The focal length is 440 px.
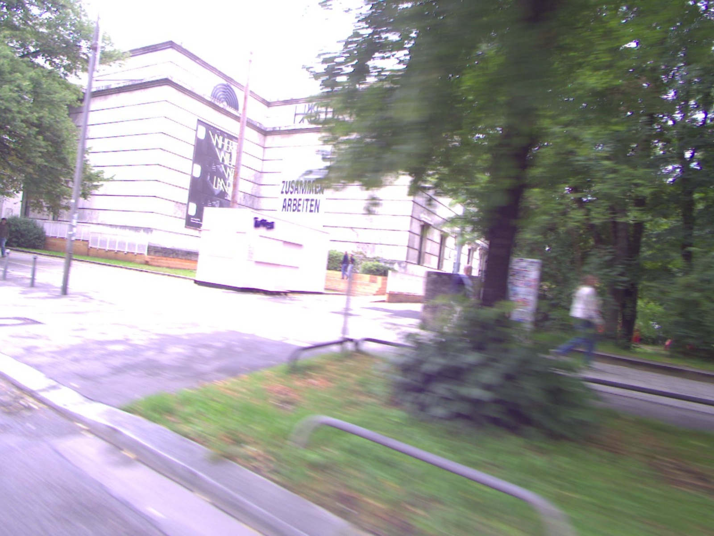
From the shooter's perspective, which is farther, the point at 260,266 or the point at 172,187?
the point at 172,187

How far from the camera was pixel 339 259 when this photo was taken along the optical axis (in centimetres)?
2889

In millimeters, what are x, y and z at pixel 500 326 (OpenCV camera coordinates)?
(1444, 567, 4450)

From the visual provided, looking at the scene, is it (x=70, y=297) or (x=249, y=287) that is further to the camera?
(x=249, y=287)

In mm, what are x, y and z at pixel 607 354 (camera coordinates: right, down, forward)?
(5346, 1781, 9536)

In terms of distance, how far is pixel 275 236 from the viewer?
18306 millimetres

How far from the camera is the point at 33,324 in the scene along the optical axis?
6.85m

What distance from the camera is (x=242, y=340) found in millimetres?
7539

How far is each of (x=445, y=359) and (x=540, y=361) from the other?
0.86 m

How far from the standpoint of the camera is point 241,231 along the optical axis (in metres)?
17.1

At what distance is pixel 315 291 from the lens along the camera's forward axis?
2150 centimetres

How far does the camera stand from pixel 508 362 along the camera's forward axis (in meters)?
4.07

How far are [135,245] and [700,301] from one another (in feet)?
92.9

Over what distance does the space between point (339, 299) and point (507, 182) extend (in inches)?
605

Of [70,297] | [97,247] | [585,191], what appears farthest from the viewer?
[97,247]

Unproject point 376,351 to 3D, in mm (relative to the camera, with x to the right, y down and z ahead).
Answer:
(304, 1275, 6953)

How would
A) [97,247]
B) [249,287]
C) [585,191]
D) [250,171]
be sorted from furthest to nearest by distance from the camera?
[250,171] → [97,247] → [249,287] → [585,191]

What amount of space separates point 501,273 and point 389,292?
17.8 m

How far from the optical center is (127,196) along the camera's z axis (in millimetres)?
32288

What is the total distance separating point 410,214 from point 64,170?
21737mm

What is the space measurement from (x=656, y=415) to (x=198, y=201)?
33.4 meters

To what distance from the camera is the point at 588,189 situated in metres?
5.83

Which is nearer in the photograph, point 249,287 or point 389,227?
point 249,287
